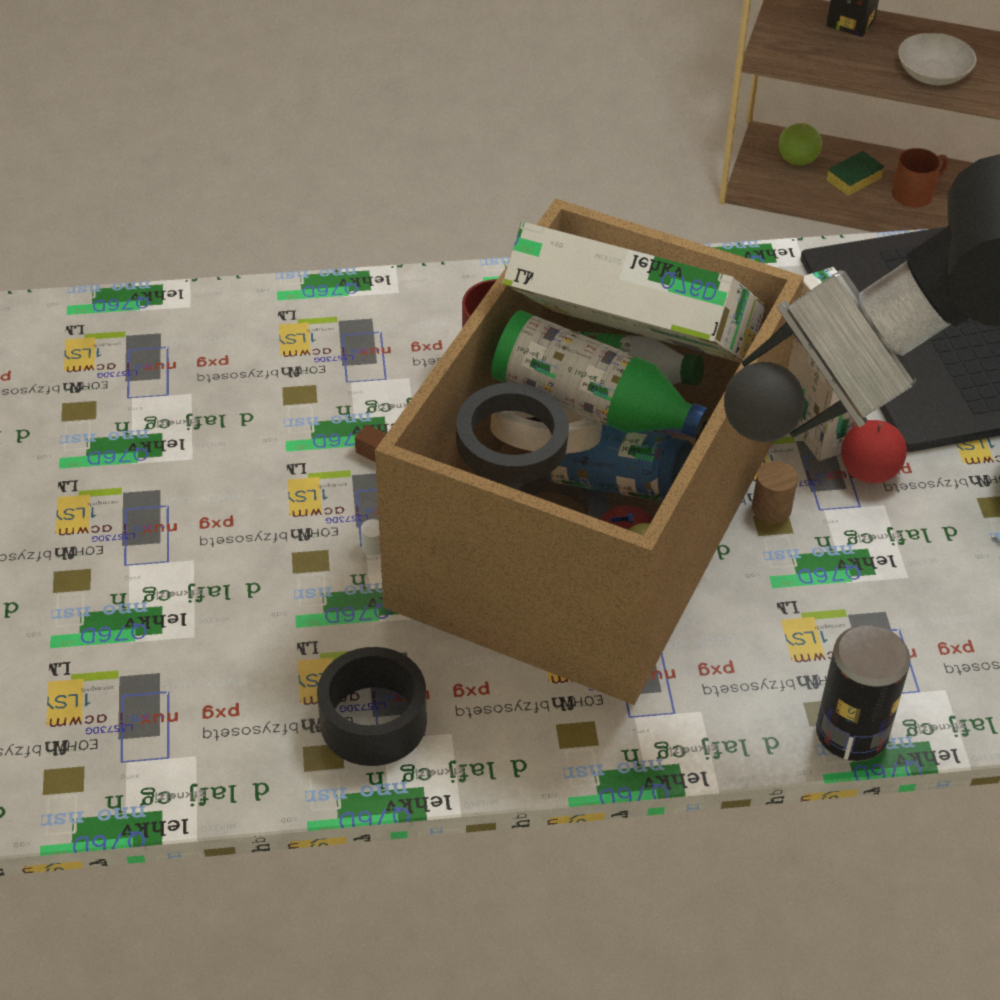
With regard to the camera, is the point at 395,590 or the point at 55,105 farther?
the point at 55,105

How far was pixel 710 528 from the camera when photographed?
182.1 cm

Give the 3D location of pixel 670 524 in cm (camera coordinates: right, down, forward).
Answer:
(14.5, 2.1, 163.8)

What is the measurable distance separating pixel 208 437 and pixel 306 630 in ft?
0.907

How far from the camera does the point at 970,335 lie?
2082mm

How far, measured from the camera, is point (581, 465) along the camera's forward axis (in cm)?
185.2

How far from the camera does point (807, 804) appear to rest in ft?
8.823

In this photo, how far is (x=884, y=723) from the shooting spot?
1.687 meters

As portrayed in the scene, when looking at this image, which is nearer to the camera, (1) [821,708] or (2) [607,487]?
(1) [821,708]

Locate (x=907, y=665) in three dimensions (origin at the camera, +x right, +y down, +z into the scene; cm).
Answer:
(34.9, 14.2, 165.0)

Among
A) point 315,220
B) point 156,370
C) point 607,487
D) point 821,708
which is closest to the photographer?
point 821,708

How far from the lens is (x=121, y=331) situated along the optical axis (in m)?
2.087

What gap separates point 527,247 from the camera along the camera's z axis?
69.28 inches

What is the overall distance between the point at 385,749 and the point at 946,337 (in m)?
0.800

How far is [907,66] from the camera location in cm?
328.3

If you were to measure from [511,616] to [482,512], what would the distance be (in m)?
0.132

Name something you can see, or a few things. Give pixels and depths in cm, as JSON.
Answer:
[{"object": "cap", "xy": [370, 537], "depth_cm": 186.0}, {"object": "jar", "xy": [626, 464], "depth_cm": 182.9}]

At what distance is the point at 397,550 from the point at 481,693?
153mm
